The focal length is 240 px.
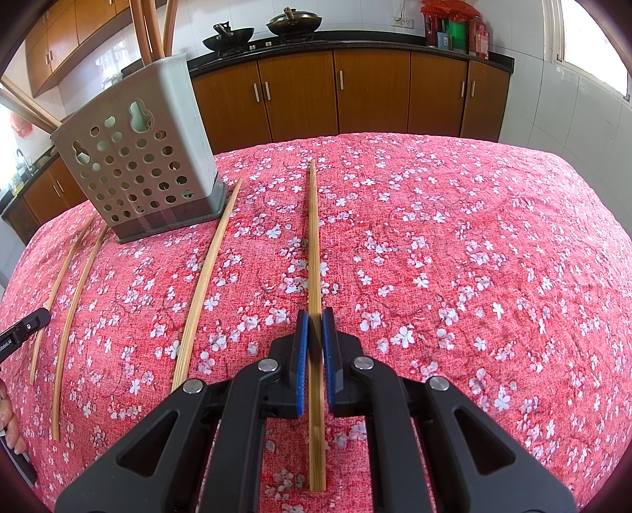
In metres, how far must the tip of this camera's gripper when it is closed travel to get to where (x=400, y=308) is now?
0.05

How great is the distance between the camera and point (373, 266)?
0.15 m

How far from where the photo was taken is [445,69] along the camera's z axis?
913 millimetres

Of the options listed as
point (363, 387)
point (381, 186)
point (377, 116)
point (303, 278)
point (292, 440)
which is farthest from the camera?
point (377, 116)

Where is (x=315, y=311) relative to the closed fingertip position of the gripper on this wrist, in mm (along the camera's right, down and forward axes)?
(-1, -6, 2)

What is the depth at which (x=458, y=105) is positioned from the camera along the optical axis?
1.08 metres

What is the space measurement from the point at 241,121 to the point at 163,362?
4.427ft

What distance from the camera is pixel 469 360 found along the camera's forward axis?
102mm

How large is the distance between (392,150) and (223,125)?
123.8 centimetres

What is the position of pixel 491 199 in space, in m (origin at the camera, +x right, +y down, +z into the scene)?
(0.173, -0.056, 0.190)

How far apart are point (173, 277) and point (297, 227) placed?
101 mm

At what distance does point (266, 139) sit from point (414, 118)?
2.878 ft

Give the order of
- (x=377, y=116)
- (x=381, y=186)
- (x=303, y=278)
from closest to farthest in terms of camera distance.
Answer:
(x=303, y=278), (x=381, y=186), (x=377, y=116)

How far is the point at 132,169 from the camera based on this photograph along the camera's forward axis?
146 mm

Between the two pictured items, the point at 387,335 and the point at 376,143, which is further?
the point at 376,143

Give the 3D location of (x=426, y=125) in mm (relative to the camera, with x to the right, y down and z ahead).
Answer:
(667, -791, 1215)

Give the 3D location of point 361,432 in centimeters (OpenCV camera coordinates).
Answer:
(2.1, 8.1, 8.9)

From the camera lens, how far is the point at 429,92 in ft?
3.44

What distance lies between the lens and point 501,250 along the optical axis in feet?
0.49

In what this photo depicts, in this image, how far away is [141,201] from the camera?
17.1 centimetres

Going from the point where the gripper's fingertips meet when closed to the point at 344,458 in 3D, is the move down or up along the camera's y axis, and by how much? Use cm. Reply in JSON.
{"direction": "down", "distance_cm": 5.5}

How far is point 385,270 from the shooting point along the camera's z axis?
0.15 metres

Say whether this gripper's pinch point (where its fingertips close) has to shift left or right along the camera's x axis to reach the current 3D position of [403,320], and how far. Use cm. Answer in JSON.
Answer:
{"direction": "right", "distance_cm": 4.7}

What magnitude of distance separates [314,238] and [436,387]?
0.410ft

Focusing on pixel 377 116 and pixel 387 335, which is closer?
pixel 387 335

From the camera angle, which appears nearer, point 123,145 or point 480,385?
point 480,385

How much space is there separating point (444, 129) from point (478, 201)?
1435 millimetres
